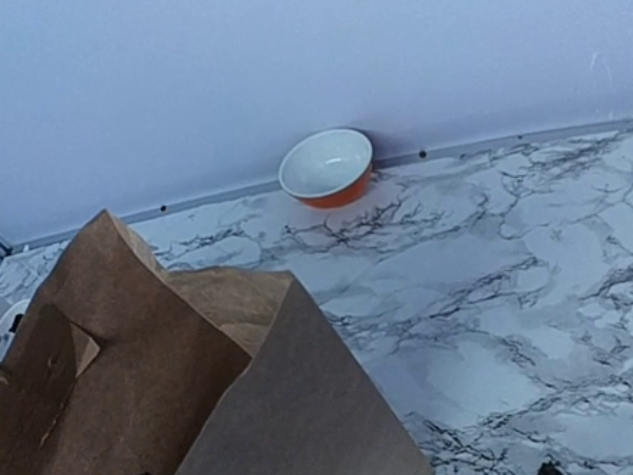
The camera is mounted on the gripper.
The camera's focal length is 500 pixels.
<question>How far does the camera sit from point [221, 137]? Tell me briefly.</question>
<answer>Somewhere near 65.9 centimeters.</answer>
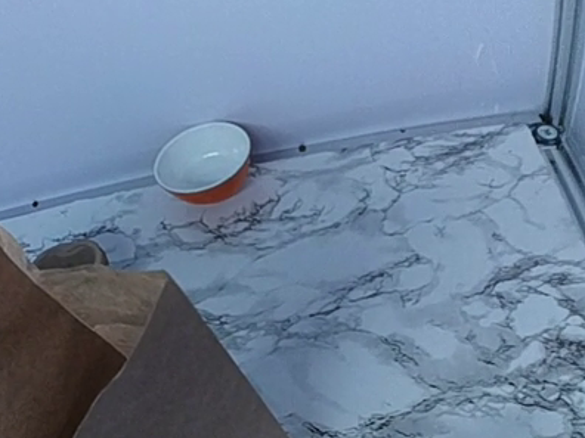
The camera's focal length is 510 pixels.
<question>How far does the camera sit from point [144, 86]? Tell me briefly.</question>
<answer>Somewhere near 58.2 centimeters.</answer>
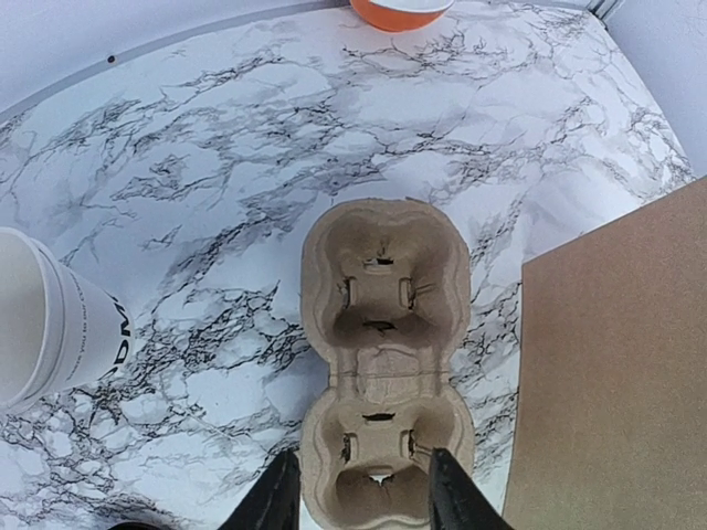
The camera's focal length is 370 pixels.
<question>How far does the camera sit from point [251, 467]? Tell me briefly.</question>
<answer>Somewhere near 23.3 centimeters.</answer>
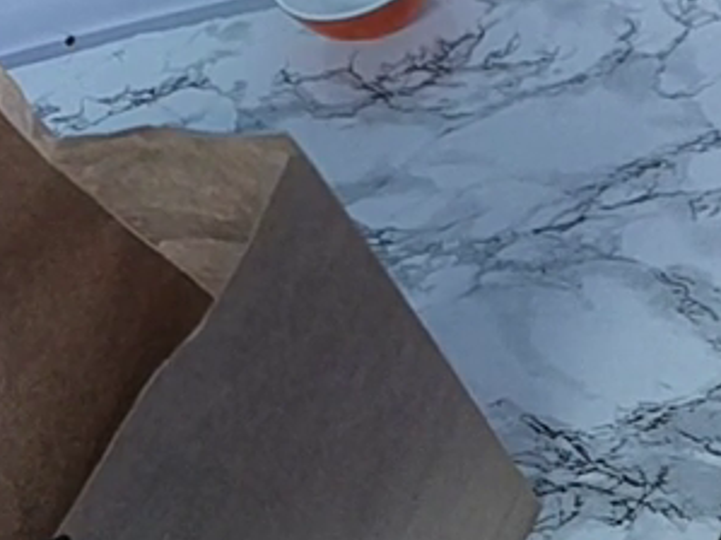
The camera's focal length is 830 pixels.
<question>How far does the camera sit from point [362, 37]? Tell me briefly.</question>
<answer>Somewhere near 56.0 centimeters.</answer>
